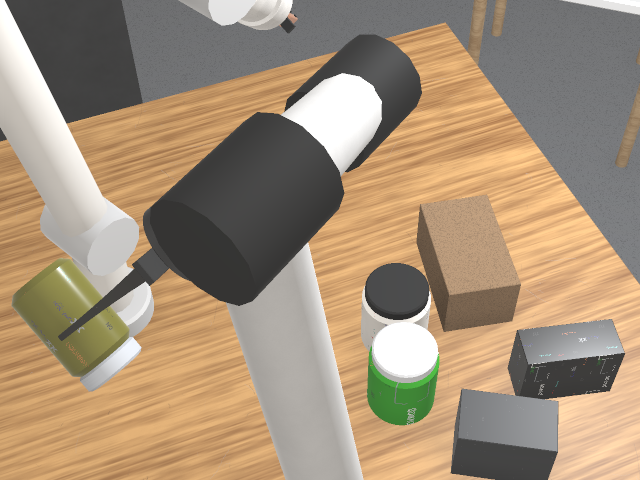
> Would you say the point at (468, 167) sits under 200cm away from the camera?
Yes
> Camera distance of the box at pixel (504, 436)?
Roughly 106.4cm
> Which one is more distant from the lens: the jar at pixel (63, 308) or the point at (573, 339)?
The point at (573, 339)
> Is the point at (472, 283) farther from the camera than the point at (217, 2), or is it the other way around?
The point at (472, 283)
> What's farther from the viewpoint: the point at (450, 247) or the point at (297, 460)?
The point at (450, 247)
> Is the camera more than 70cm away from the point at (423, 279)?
Yes
